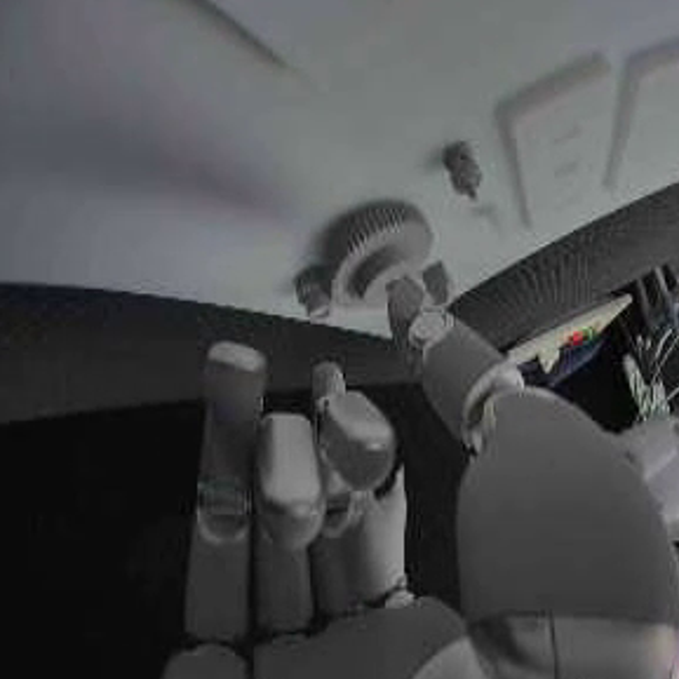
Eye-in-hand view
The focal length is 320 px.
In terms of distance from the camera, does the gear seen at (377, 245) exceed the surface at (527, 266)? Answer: no
